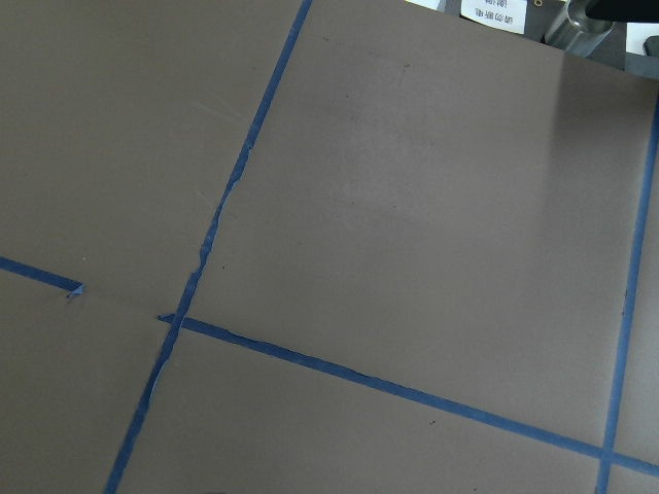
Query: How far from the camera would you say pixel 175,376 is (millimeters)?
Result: roughly 409 millimeters
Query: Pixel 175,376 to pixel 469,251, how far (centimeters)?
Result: roughly 29.1 centimeters
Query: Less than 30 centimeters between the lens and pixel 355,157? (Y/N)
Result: N
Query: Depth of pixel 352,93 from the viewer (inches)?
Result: roughly 19.4 inches
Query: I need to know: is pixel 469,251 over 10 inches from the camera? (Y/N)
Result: Y
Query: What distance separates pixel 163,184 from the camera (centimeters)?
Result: roughly 45.2 centimeters
